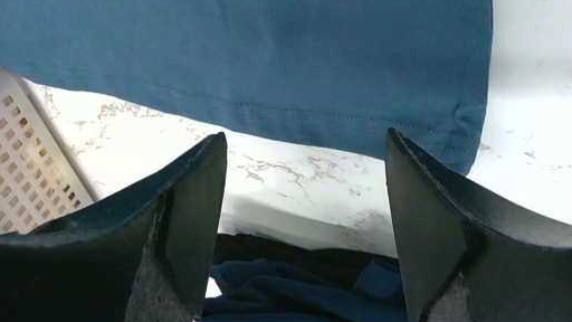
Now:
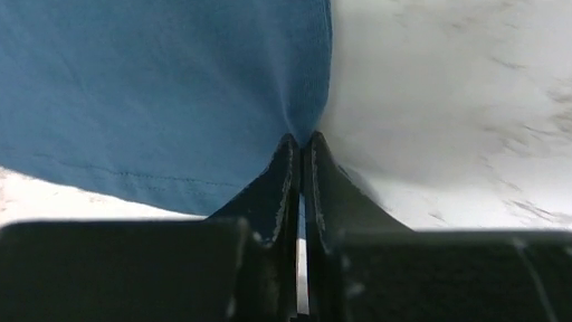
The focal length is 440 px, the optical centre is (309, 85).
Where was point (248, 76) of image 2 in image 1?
[397, 24]
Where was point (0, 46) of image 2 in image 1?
out of view
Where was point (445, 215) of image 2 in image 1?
[537, 152]
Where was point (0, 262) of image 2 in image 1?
on the gripper
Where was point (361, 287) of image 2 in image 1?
on the gripper
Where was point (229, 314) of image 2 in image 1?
on the gripper
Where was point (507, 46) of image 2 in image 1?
out of view
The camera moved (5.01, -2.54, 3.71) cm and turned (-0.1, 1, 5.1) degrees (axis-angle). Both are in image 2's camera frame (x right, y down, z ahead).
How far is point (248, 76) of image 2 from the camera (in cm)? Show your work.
Same point in image 1: (397, 24)
Lens distortion: small
With the camera's turn undone = (397, 24) rotated by (0.1, -1, -5.1) degrees = (383, 16)
Disparity in x = 383 − 248 = 135 px
Pixels from centre = 383 − 309 = 74 px
Depth = (focal length × move right − pixels from centre × move ahead) ÷ disparity = (440 × 5.01 − 74 × 3.71) ÷ 135 = (2204.4 − 274.54) ÷ 135 = 1929.86 ÷ 135 = 14.3 cm
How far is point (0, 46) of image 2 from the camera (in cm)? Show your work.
Same point in image 1: out of view, so can't triangulate
Estimated depth ≈ 18.5 cm
